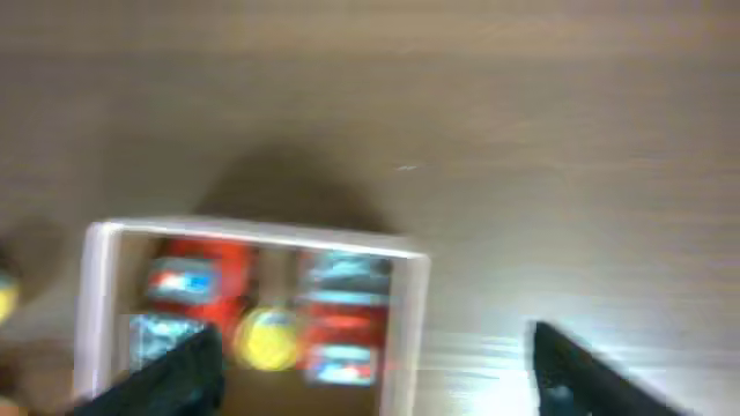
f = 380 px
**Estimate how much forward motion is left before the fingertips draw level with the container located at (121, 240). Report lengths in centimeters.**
12.3 cm

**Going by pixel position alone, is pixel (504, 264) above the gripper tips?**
Yes

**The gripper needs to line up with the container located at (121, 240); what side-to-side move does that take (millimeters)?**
Left by 148 mm

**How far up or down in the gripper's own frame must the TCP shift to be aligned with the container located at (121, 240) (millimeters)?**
Down by 41 mm

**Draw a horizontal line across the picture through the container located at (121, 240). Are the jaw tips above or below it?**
Below

